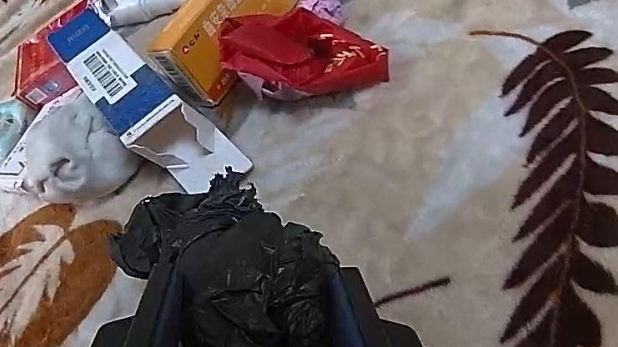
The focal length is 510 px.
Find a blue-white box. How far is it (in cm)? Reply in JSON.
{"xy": [116, 77], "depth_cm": 25.9}
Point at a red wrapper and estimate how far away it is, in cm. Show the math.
Position in the image: (312, 57)
Edges: (223, 63), (371, 41)
Size in pixels = sqrt((371 - 223)^2 + (63 - 41)^2) = 150 px
True size ≈ 7.5 cm
Depth = focal length * true size / size in pixels = 510 * 7.5 / 150 = 25.5 cm
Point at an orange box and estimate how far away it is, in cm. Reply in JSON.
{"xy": [219, 10], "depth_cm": 28.6}
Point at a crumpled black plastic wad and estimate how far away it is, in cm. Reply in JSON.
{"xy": [253, 303], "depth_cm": 11.2}
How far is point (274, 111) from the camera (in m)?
0.27
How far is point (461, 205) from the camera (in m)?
0.18
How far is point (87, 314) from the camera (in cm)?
22.3
